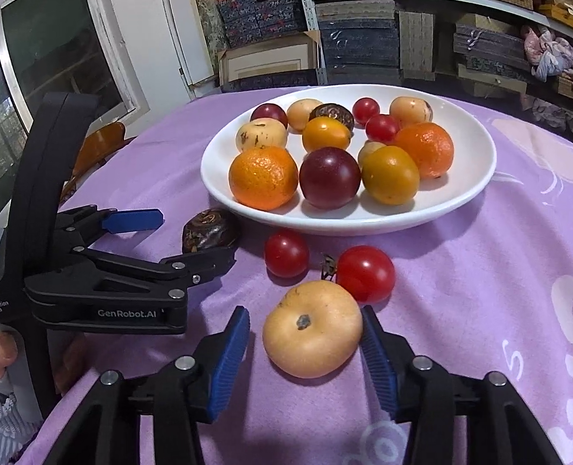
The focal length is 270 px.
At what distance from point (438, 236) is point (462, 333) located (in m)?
0.066

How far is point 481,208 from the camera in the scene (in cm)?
15.3

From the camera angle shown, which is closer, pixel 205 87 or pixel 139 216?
pixel 139 216

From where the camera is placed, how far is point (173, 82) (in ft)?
4.069

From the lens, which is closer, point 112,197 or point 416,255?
point 416,255

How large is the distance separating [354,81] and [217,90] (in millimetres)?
862

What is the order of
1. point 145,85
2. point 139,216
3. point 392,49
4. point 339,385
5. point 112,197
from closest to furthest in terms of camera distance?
point 339,385, point 139,216, point 112,197, point 392,49, point 145,85

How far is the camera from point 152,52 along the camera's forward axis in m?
1.054

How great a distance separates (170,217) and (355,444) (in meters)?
0.229

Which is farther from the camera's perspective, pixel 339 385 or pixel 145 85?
pixel 145 85

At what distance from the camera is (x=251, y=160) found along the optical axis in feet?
0.546

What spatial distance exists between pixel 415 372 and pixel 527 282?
0.375 feet

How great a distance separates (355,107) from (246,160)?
151mm

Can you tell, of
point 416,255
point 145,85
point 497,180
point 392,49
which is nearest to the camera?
point 416,255

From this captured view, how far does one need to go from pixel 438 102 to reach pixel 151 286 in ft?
0.988

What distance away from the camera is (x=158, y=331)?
0.103 meters

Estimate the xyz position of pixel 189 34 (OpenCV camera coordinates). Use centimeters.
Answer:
(-59.2, -117.8, 115.6)

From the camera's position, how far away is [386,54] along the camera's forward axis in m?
1.003

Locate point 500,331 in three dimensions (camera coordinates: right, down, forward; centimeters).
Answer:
(11.0, 5.0, 9.5)

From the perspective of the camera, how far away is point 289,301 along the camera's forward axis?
11.5 cm

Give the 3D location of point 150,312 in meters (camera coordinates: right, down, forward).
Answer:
(-0.061, 0.035, 0.103)

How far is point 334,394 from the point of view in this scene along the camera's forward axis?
0.103 m

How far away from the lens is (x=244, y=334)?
4.40 inches
